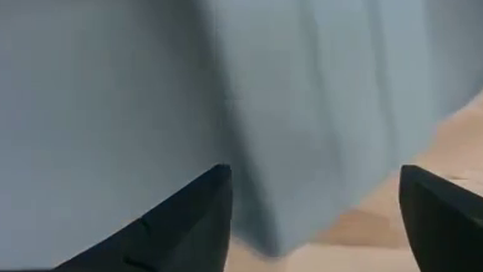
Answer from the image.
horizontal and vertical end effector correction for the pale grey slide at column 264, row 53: 2 cm left, 3 cm up
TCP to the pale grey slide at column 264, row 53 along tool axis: 4 cm
